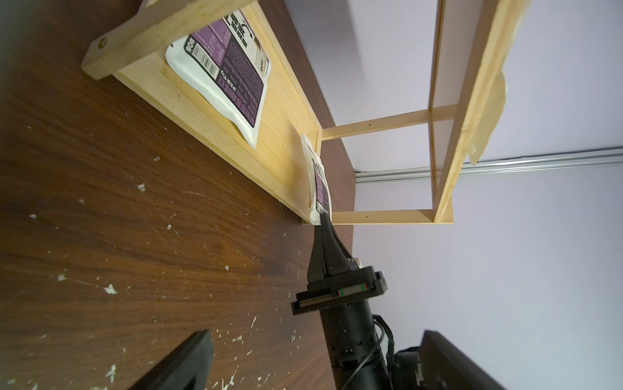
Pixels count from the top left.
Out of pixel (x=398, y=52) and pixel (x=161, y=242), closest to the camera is pixel (x=161, y=242).
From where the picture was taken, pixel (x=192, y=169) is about 19.5 centimeters away.
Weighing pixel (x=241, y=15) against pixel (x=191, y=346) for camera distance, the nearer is pixel (x=191, y=346).
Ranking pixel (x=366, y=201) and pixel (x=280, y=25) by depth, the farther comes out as pixel (x=366, y=201).
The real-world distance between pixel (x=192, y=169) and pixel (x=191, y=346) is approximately 15.1 centimeters.
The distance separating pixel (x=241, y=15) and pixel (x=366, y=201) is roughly 67.0 centimeters.
